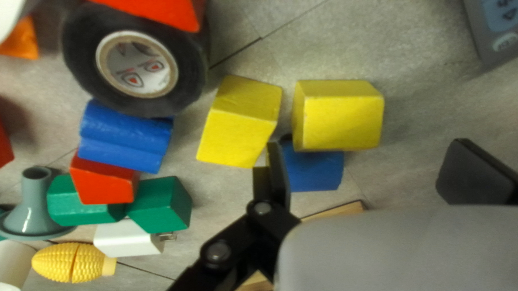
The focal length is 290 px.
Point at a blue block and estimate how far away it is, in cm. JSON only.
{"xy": [125, 141], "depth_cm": 14.2}
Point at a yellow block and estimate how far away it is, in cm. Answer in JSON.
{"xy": [243, 113], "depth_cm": 13.8}
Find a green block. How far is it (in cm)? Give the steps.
Pixel: (160, 207)
Endpoints: (127, 210), (191, 200)
Size in the image = √((191 − 127)² + (210 − 200)²) = 65 px
Physical size ≈ 5.1 cm
Depth = focal length × physical size ÷ size in the image = 290 × 5.1 ÷ 65 = 22.8 cm
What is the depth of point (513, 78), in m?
0.17
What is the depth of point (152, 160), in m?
0.15
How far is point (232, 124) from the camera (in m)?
0.14
